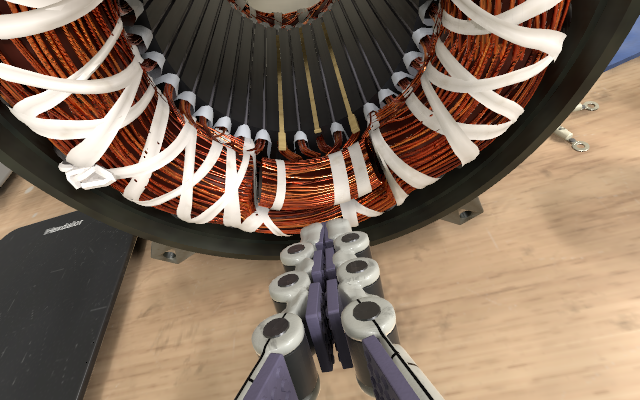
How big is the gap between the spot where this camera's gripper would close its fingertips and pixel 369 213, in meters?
0.042

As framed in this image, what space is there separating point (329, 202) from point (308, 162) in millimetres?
29

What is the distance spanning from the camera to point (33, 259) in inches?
11.11

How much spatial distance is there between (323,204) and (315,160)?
0.096 feet

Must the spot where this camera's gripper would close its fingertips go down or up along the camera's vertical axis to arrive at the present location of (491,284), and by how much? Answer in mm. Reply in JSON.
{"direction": "down", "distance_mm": 22}

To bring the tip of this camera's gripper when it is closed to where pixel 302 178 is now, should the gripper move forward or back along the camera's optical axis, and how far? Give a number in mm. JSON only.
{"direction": "forward", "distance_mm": 24}

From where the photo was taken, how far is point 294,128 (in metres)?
0.198

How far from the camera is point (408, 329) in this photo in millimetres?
177

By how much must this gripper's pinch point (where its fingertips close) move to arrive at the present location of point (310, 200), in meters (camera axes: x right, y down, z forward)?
(-0.009, -0.026, 0.018)

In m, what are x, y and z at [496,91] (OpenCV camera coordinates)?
(0.069, -0.042, 0.123)

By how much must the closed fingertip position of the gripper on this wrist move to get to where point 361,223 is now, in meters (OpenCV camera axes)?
(0.022, -0.011, 0.052)

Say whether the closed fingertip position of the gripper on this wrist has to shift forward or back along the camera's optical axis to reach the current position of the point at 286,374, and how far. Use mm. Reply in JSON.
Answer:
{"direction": "back", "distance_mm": 66}

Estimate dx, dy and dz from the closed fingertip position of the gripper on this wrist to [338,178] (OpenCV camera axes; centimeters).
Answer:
(0.5, -3.8, 1.9)

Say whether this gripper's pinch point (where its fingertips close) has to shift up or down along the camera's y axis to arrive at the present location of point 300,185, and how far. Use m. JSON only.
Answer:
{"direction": "up", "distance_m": 0.034}

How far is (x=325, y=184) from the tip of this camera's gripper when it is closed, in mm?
40

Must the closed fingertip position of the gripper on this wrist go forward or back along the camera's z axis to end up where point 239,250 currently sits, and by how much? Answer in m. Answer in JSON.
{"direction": "forward", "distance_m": 0.041}

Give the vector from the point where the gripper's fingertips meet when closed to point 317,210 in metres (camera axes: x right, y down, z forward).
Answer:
(-0.006, -0.020, 0.030)

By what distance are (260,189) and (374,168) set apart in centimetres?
6.2

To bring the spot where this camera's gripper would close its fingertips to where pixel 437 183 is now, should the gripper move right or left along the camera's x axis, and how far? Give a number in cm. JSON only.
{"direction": "right", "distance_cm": 6.4}

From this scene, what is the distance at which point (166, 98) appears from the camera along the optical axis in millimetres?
156
